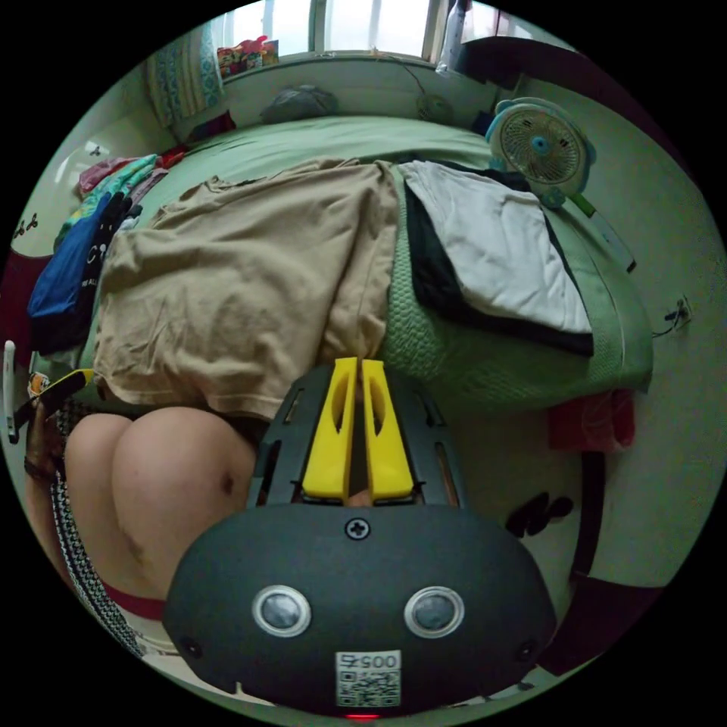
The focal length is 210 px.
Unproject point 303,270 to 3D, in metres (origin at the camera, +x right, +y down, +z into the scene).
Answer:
(-0.066, -0.109, 0.219)

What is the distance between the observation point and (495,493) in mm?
619

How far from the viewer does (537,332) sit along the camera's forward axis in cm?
19.8

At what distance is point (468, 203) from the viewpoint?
0.243 metres

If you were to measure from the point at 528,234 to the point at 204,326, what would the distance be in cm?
48.5

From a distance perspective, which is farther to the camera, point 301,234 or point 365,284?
point 301,234

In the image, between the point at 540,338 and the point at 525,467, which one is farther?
the point at 525,467

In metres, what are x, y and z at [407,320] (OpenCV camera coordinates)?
(0.044, -0.047, 0.204)

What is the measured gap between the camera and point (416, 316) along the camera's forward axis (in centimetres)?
20.4

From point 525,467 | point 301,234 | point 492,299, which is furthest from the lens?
point 525,467

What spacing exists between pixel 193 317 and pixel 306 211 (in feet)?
0.702

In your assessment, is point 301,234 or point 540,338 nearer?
point 540,338

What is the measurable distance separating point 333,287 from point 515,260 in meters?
0.230

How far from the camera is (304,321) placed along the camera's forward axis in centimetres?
20.3

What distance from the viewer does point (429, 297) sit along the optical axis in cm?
19.5

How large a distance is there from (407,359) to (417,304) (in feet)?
0.186

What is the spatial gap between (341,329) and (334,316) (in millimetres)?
16

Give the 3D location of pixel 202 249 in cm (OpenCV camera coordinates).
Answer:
(-23.7, -17.6, 23.4)

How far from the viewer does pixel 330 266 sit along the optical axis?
0.219m

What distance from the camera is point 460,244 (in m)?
0.195

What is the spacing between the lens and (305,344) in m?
0.201

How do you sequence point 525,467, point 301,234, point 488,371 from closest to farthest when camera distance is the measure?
point 488,371 < point 301,234 < point 525,467

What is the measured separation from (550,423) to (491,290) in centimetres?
89.4
